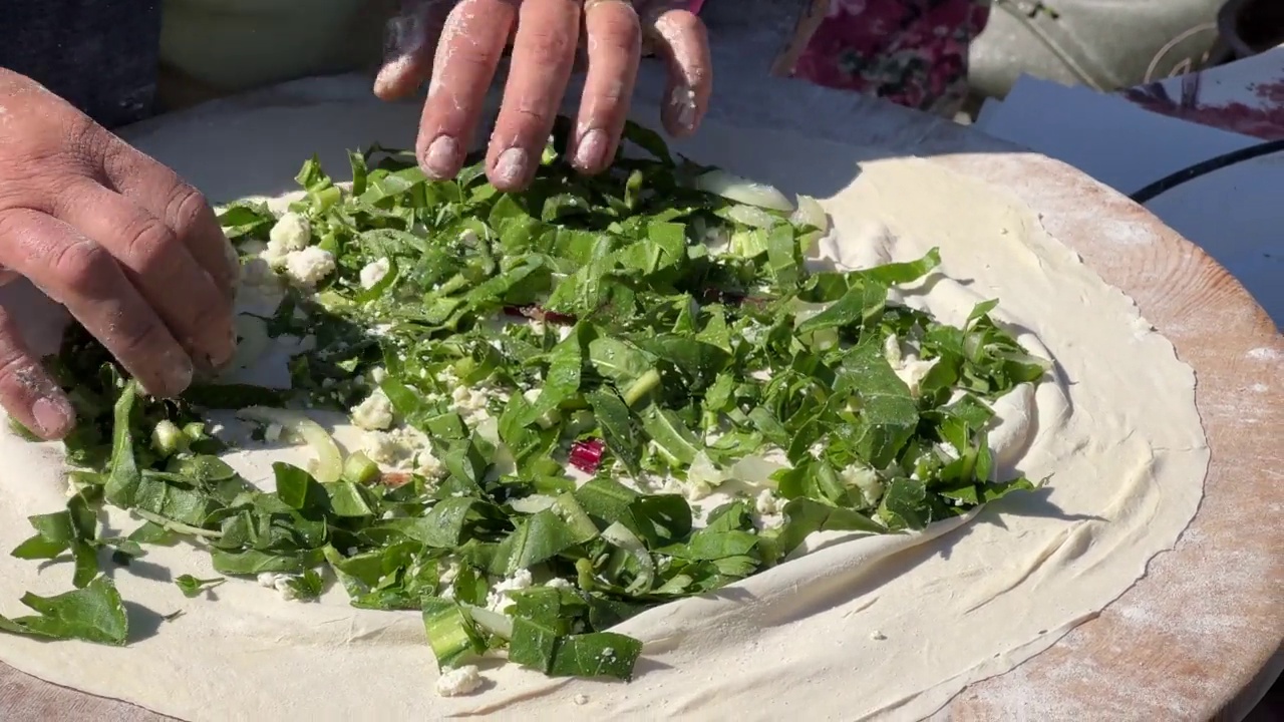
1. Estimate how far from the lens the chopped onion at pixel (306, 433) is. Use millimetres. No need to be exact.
About 702 mm
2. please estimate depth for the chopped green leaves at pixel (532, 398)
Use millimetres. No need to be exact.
About 717 mm
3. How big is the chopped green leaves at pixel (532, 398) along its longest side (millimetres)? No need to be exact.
About 374 mm
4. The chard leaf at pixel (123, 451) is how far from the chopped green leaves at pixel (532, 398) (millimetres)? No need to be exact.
About 148 mm
